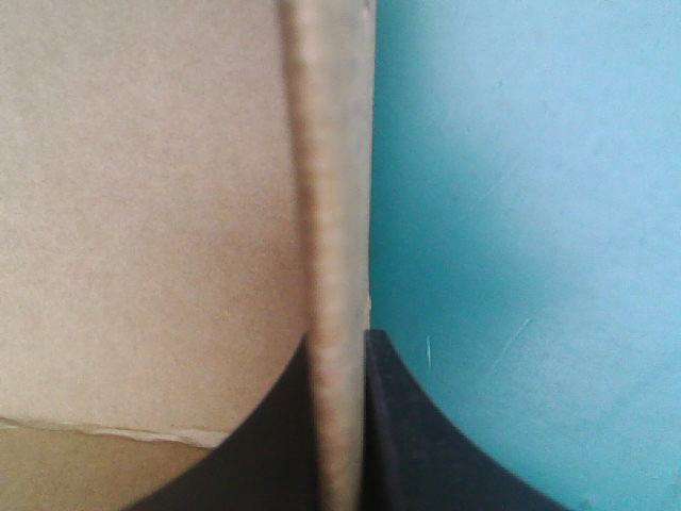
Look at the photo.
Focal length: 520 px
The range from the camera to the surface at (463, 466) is 7.0 centimeters.
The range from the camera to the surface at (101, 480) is 19.3 centimeters.
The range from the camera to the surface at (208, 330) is 19.0 centimeters.
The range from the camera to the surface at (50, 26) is 17.0 centimeters.
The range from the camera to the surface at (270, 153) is 17.5 centimeters.
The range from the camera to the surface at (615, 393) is 18.1 centimeters.
